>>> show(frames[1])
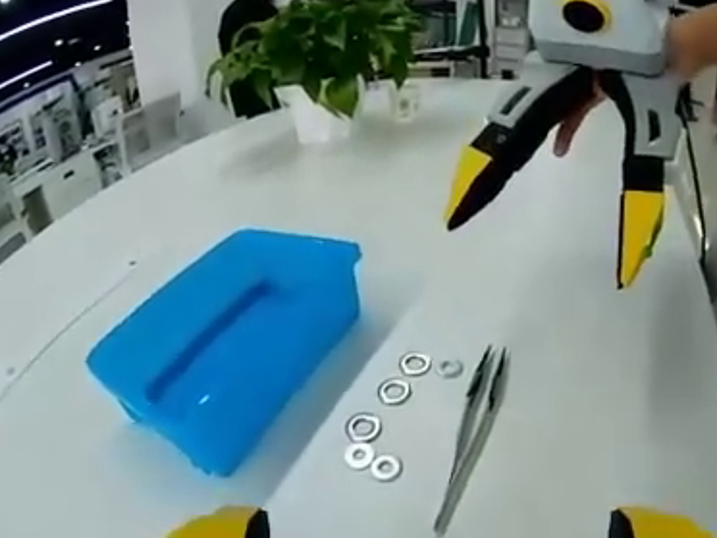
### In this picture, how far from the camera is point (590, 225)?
36.9 cm or so.

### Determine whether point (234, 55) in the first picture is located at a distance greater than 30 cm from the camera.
Yes.

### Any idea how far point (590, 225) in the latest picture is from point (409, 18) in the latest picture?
Approximately 50.7 cm.

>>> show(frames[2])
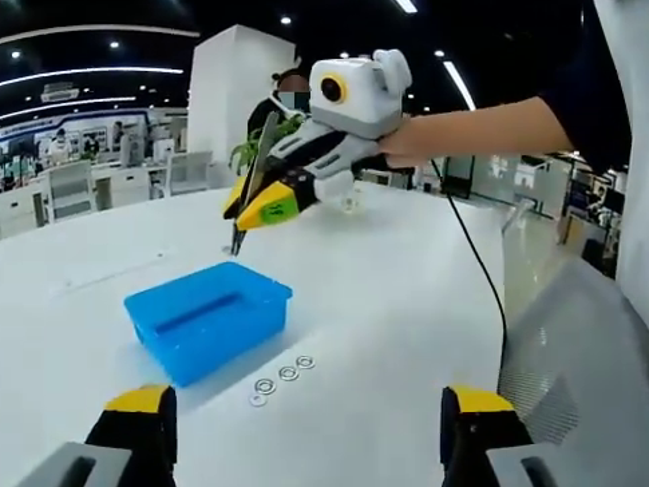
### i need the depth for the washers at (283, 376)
25.5 cm from the camera.

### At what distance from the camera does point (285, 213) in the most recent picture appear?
Somewhere near 21.4 cm.

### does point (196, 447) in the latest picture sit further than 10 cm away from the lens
Yes.

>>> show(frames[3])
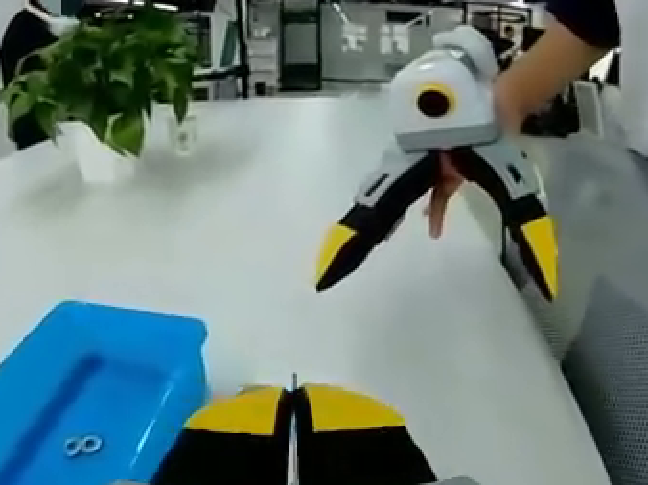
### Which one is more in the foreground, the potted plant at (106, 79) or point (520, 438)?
Point (520, 438), it seems.

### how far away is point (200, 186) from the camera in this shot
64.2 cm.

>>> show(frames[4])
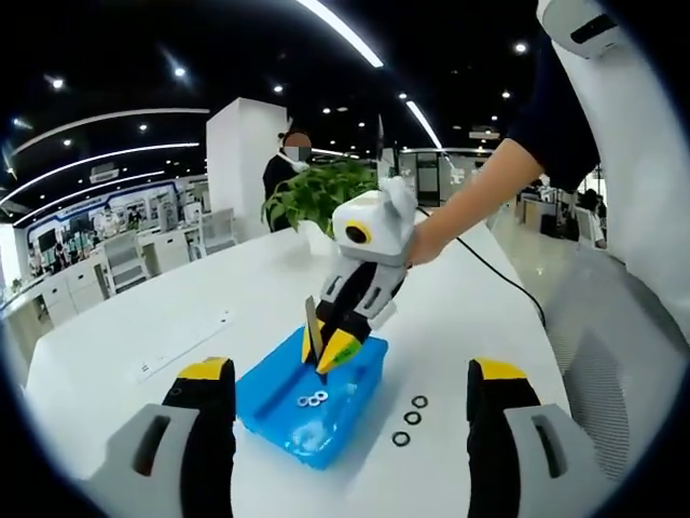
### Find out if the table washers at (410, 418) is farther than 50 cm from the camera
No.

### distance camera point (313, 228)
Point (313, 228) sits about 74.6 cm away.

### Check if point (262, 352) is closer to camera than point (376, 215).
No.

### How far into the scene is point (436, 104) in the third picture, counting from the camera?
25.3 cm from the camera.

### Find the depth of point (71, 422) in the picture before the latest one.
About 21.2 cm.

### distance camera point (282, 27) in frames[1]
Approximately 61.7 cm.

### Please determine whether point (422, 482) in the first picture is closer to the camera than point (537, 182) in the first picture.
Yes.

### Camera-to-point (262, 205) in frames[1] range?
It's about 52.0 cm away.

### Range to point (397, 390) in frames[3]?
Around 26.5 cm.

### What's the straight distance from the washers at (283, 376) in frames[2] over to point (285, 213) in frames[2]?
Straight line: 16.0 cm.

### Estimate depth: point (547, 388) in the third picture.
Maybe 25.1 cm.

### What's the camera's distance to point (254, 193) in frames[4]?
Roughly 295.7 cm from the viewpoint.

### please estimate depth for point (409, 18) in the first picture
Roughly 63.0 cm from the viewpoint.

